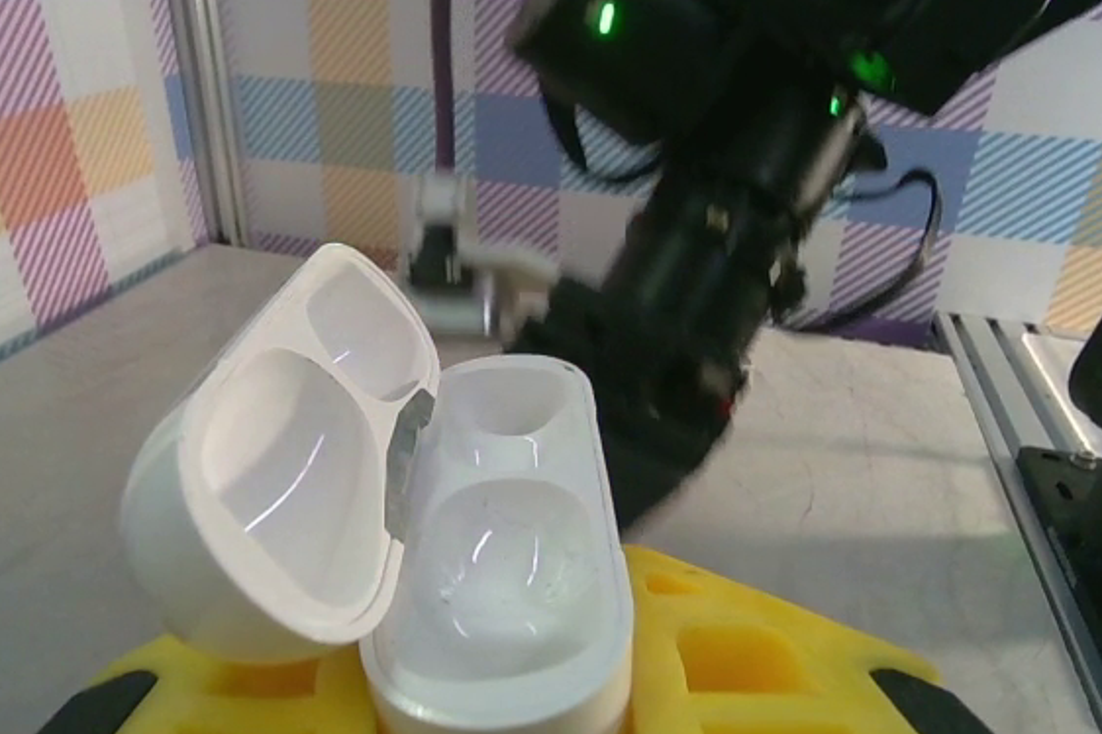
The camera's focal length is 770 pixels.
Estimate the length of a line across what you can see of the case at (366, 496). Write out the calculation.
Actual size: about 3.7 cm
Edge pixels: (191, 392), (630, 653)
Apparent size = sqrt((630 - 191)^2 + (653 - 392)^2) = 511 px
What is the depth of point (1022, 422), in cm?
53.3
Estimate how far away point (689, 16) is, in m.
0.233
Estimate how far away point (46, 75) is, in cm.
63.7
